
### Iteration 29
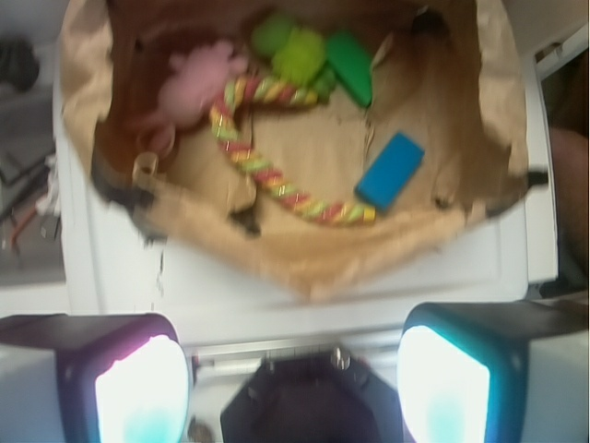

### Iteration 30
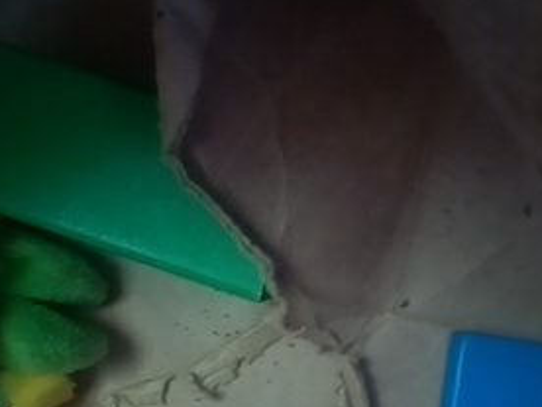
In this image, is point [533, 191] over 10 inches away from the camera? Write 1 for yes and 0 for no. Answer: 0
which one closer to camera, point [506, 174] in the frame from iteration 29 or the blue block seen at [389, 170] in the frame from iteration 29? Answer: point [506, 174] in the frame from iteration 29
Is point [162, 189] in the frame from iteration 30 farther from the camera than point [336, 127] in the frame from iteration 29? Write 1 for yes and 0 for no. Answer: 0
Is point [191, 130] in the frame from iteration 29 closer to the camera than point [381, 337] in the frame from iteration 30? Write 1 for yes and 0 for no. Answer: 0
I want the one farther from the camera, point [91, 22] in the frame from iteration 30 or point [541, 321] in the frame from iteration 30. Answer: point [91, 22] in the frame from iteration 30
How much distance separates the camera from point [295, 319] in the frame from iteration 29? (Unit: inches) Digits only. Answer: 10.4
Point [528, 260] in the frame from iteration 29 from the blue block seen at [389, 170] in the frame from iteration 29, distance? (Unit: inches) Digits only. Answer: 6.3
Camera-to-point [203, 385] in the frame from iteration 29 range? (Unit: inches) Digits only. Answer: 10.4
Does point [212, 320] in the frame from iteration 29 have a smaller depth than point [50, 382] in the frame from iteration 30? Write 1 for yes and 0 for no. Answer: 0
